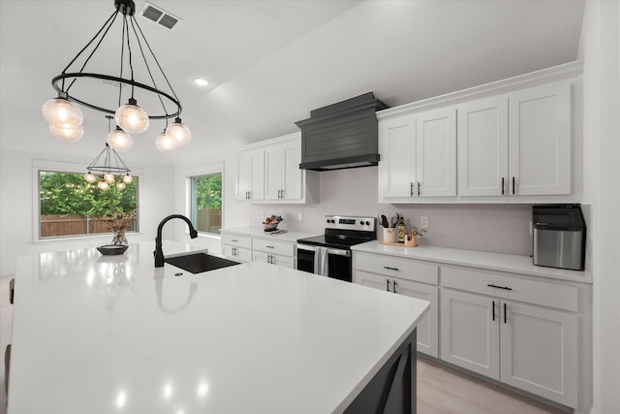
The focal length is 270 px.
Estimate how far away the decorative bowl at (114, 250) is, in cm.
233.4
